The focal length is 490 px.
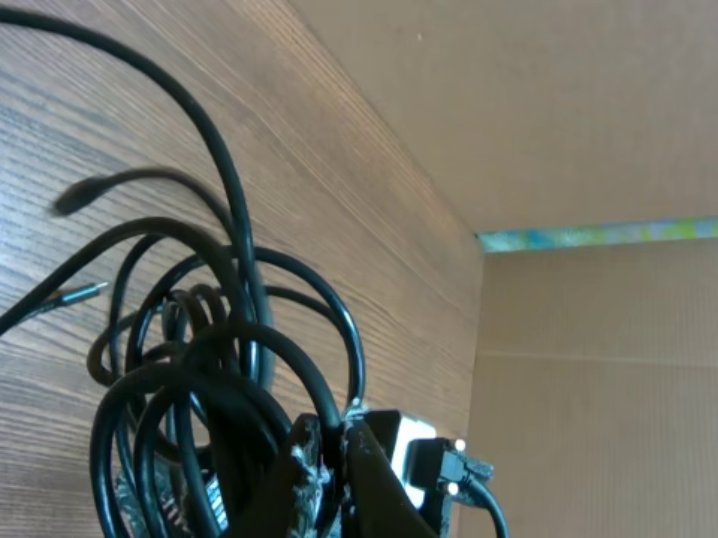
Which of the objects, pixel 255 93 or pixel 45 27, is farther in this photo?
pixel 255 93

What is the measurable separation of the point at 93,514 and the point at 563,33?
606 millimetres

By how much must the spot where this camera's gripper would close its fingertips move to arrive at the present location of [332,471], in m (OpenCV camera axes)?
(0.000, 0.001, -0.011)

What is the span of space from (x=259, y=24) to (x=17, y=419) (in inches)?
16.21

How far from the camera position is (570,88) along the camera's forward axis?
58.3 centimetres

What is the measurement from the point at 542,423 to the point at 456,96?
551 millimetres

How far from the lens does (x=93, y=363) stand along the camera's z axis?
1.079 ft

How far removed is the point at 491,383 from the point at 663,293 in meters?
0.320

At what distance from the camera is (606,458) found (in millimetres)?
755

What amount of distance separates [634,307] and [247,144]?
695mm

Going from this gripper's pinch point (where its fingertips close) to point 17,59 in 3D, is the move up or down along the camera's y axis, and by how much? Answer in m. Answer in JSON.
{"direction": "up", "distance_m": 0.169}

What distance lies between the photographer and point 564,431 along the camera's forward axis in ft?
2.630

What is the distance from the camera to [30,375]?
0.978 ft

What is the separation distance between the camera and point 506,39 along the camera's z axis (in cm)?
53.5

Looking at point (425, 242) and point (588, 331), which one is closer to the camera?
point (425, 242)

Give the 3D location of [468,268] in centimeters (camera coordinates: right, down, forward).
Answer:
(20.7, -0.1, 93.0)

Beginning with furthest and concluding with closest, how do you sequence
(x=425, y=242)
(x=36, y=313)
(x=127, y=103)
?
(x=425, y=242) > (x=127, y=103) > (x=36, y=313)

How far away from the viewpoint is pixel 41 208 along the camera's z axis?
1.012 ft

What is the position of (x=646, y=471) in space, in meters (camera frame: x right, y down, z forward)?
(0.423, 0.298, 0.723)

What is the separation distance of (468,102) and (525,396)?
1.686ft

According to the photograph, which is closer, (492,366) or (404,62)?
(404,62)

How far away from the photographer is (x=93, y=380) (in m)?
0.331

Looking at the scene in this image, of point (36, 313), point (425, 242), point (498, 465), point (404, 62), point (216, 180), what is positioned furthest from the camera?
point (498, 465)

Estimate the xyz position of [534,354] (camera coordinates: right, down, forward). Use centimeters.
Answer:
(31.3, 15.4, 87.8)

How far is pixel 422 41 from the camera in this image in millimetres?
555

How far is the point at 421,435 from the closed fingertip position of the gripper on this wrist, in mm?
140

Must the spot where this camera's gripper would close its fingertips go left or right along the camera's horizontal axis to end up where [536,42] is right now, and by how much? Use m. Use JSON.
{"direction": "right", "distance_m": 0.197}
